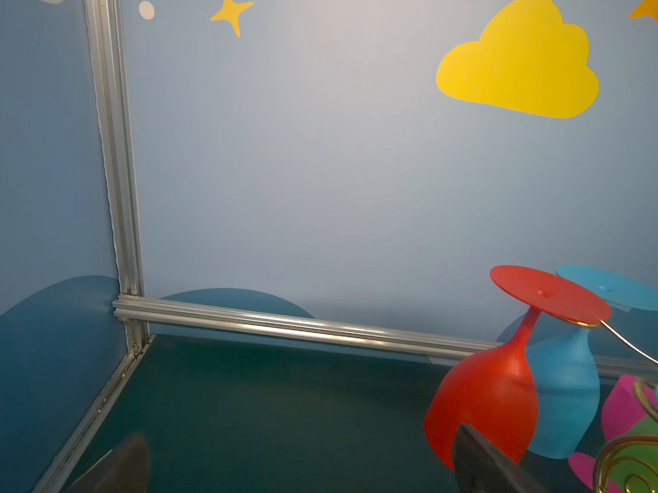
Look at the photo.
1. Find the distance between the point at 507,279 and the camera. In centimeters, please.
24.5
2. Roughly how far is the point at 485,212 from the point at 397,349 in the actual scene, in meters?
0.285
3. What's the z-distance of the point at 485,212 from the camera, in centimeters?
57.5
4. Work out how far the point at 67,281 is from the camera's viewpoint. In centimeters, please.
39.3
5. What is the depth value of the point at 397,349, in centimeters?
60.6
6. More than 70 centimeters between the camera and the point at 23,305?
no
